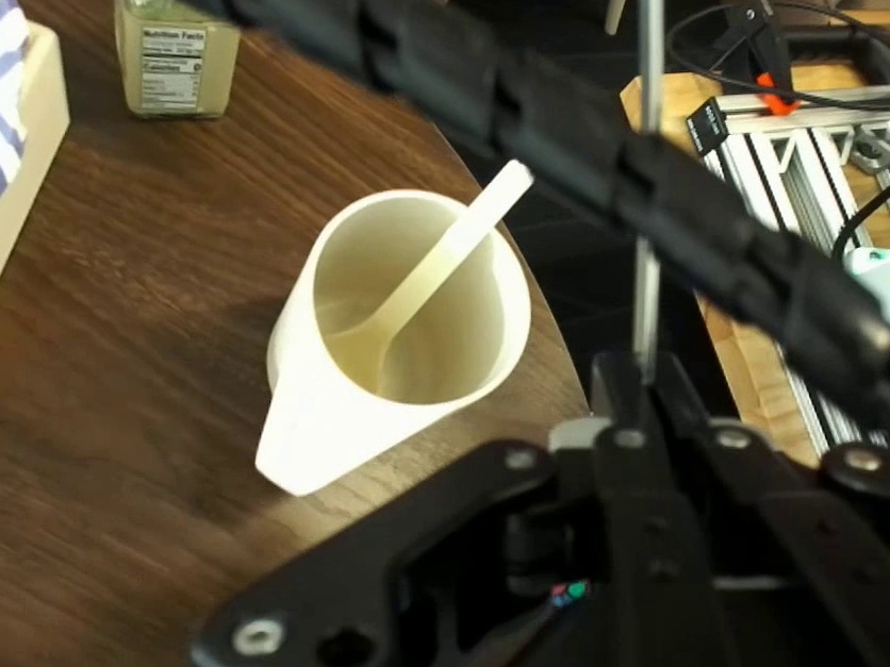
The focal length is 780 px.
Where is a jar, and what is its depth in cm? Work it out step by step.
Location: (218, 63)
Endpoints: (116, 44), (239, 44)
Size in the image = 239 - 116 = 123 px
True size ≈ 4.7 cm
Distance = focal length * true size / size in the image = 780 * 4.7 / 123 = 29.8 cm
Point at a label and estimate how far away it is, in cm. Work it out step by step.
Location: (171, 67)
Endpoints: (142, 68), (202, 68)
Size in the image = 202 - 142 = 60 px
True size ≈ 2.3 cm
Distance = focal length * true size / size in the image = 780 * 2.3 / 60 = 29.9 cm
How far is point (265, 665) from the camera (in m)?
0.081
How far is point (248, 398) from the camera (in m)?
0.332
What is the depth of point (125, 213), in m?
0.336
